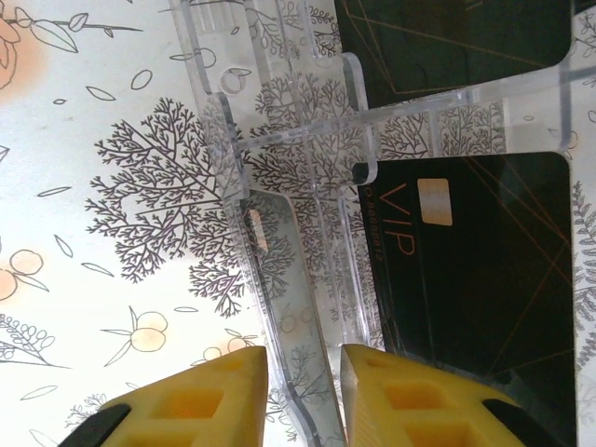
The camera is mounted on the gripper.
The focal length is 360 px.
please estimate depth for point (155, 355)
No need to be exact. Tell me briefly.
Maybe 12 centimetres.

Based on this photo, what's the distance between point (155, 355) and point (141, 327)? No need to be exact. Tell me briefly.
That's roughly 1 centimetre.

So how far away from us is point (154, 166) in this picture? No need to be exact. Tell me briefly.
11 centimetres from the camera.

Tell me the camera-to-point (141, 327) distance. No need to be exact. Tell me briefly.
Close to 12 centimetres.

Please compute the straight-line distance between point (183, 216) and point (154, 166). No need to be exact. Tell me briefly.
Approximately 2 centimetres.

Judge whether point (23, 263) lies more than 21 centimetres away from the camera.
no

